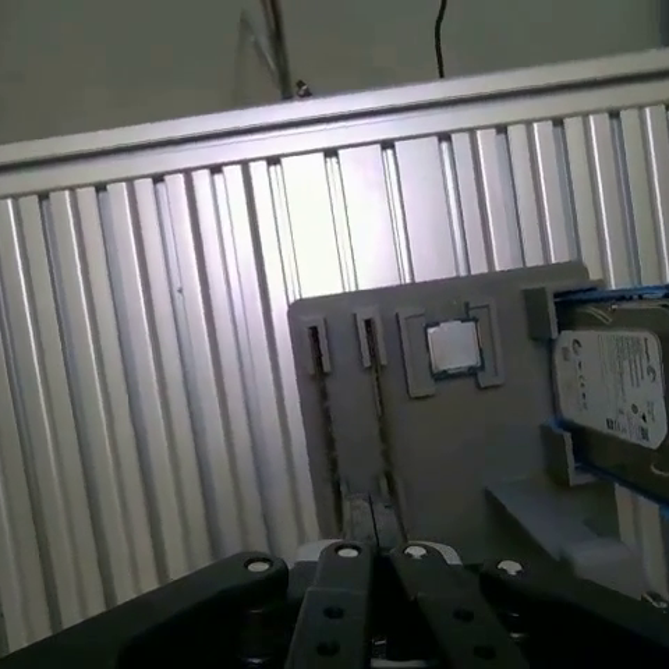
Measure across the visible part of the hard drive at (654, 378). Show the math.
Real size ≈ 10.3 cm
Edges: (651, 290), (660, 501)
Size in the image = sqrt((660 - 651)^2 + (501 - 290)^2) = 211 px
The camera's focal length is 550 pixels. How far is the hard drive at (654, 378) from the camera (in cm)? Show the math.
Depth = focal length * real size / size in the image = 550 * 10.3 / 211 = 26.8 cm
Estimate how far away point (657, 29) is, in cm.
112.0
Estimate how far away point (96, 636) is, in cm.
8.1
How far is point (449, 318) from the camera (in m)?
0.36
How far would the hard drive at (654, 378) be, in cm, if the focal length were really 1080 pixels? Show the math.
Depth = focal length * real size / size in the image = 1080 * 10.3 / 211 = 52.7 cm
